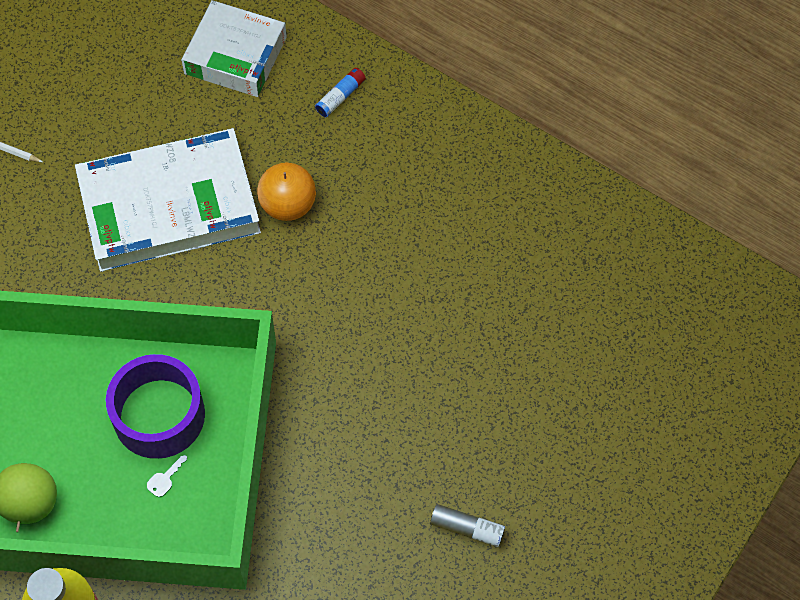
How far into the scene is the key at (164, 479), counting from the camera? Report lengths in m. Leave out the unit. 1.52
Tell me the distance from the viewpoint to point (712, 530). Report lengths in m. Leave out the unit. 1.51
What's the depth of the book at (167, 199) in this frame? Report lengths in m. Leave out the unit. 1.63
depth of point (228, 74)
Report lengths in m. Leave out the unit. 1.70
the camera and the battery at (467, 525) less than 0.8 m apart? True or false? false
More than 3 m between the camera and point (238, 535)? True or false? false
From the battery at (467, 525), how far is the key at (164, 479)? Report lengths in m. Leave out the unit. 0.30
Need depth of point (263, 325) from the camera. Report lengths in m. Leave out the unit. 1.52
